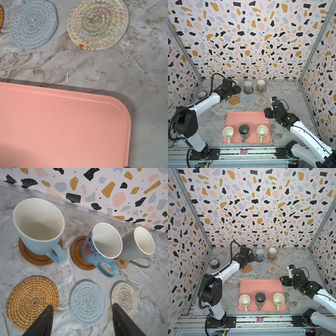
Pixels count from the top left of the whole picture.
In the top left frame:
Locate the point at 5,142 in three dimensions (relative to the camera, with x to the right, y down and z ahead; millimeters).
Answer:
(-136, 94, 288)

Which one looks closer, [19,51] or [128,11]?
[128,11]

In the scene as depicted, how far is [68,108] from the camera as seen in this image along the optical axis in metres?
0.273

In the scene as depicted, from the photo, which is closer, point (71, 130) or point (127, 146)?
point (127, 146)

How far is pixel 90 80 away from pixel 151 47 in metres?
0.105

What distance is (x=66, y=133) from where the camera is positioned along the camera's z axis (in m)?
0.265

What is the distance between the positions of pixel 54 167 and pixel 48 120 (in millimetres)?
68

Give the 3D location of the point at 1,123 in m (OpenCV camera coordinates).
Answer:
(-0.151, 0.067, 0.300)

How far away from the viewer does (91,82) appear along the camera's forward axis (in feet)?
0.910

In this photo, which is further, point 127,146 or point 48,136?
point 48,136

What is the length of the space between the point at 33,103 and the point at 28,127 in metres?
0.039

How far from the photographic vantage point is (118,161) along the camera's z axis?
0.780 feet

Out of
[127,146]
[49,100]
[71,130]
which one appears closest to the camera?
[127,146]

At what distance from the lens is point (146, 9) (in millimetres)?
283

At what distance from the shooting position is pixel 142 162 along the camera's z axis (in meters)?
0.233

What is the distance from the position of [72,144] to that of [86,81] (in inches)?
3.68

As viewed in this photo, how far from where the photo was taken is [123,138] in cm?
24.2

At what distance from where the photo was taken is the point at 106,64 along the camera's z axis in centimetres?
27.8

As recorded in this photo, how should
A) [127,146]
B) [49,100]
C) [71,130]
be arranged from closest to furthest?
[127,146]
[71,130]
[49,100]

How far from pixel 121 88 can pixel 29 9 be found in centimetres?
24.3

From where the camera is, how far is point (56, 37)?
316 mm

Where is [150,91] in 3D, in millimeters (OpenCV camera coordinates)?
(93, 11, 252)
